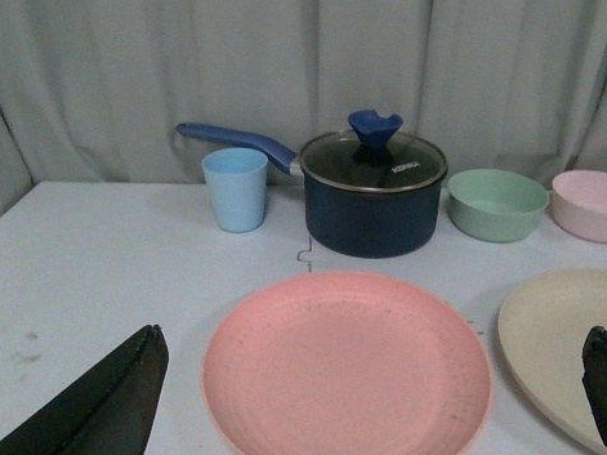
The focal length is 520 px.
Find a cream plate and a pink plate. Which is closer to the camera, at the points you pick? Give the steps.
Cream plate: at (550, 312), depth ~ 48.0 cm
Pink plate: at (347, 382), depth ~ 42.4 cm
Compare the depths: 42.4 < 48.0
Closer to the camera: pink plate
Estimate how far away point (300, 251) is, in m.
0.59
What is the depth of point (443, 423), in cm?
38.5
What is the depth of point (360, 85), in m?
0.62
